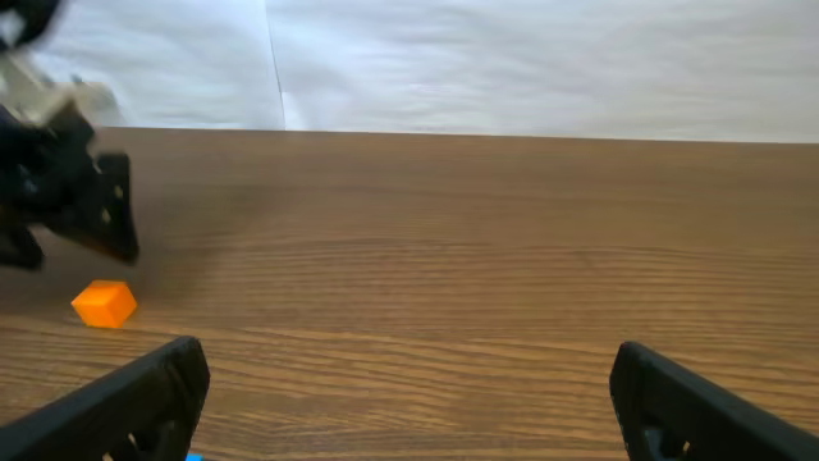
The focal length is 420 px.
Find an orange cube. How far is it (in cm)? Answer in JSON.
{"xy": [104, 305], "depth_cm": 31.5}
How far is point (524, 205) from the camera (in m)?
0.461
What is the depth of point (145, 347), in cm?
30.9
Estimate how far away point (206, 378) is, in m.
0.100
